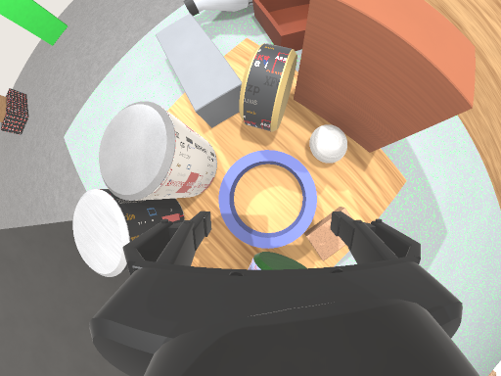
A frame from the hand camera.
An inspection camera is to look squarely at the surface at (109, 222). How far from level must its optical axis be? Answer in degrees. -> ~90 deg.
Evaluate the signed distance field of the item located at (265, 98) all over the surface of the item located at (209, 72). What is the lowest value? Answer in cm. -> ~0.6 centimetres.
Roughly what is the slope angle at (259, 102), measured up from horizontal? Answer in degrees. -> ~47 deg.
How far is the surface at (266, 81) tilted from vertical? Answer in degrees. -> ~67 deg.
